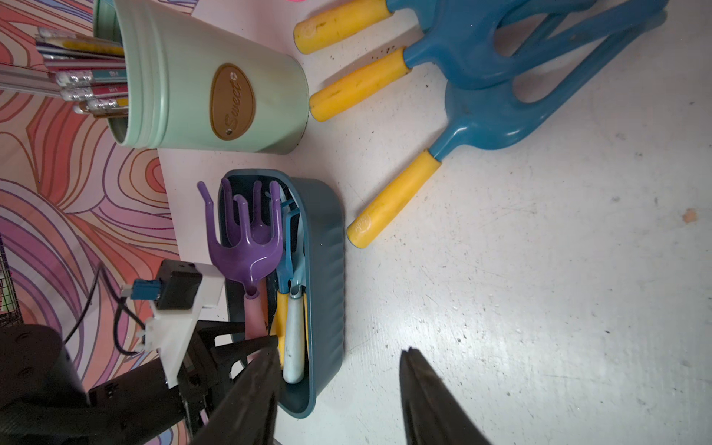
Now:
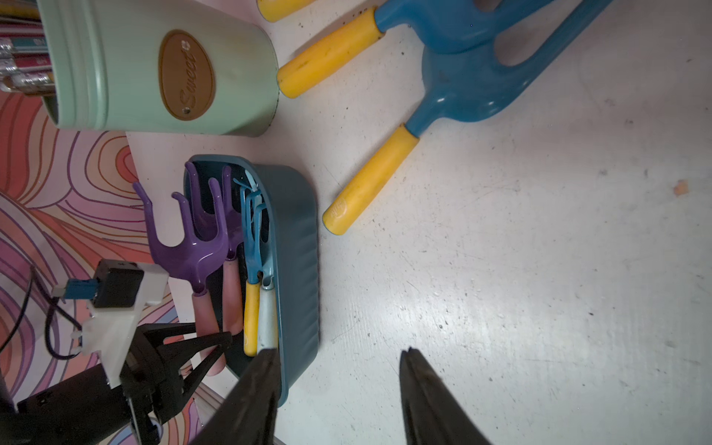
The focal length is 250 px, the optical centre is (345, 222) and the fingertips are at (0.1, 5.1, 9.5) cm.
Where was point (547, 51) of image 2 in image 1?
[563, 91]
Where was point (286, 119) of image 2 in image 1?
[314, 139]
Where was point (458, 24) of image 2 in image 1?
[480, 65]
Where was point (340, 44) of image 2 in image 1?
[370, 77]
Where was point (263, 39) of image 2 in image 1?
[297, 69]
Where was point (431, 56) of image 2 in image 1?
[454, 91]
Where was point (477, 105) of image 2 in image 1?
[497, 135]
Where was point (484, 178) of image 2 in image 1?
[502, 200]
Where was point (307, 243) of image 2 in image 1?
[335, 252]
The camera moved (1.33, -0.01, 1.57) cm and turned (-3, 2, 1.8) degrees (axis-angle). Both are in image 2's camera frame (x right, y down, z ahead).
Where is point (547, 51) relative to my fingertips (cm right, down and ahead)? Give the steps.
Same point in image 1: (563, 91)
Lens distortion: small
Corrected for the turn = (563, 91) rotated by (3, -2, -1.8) degrees = (550, 71)
Parallax in y = 71 - 51 = 20 px
Pixels from centre = 71 - 222 = -151 px
Depth = (focal length * move down - pixels from centre * move ahead) / parallax = (250 * (-0.01) - (-151) * 1.57) / 20 = (-2.5 - (-237.07)) / 20 = 234.57 / 20 = 11.7 cm
Right of the camera ~ 9.5 cm
Down from the camera ~ -7.5 cm
Offset = (right, down, depth) - fingertips = (9.5, -7.5, 11.7) - (0.1, 5.1, 9.5) = (9.4, -12.6, 2.2) cm
Between the fingers? no
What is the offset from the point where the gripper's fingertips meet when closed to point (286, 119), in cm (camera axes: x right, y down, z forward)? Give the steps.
Same point in image 1: (314, 139)
Lens distortion: small
Corrected for the turn = (314, 139) rotated by (3, -2, -1.8) degrees = (302, 125)
Parallax in x = 302 - 286 = 16 px
Pixels from centre = 302 - 345 = -43 px
Depth = (focal length * move right - pixels from centre * move ahead) / parallax = (250 * 1.33 - (-43) * 1.57) / 16 = (332.5 - (-67.51)) / 16 = 400.01 / 16 = 25.0 cm
Right of the camera ~ -5.8 cm
Down from the camera ~ -9.6 cm
Offset = (right, down, depth) - fingertips = (-5.8, -9.6, 25.0) - (0.1, 5.1, 9.5) = (-5.9, -14.7, 15.5) cm
Between the fingers? no
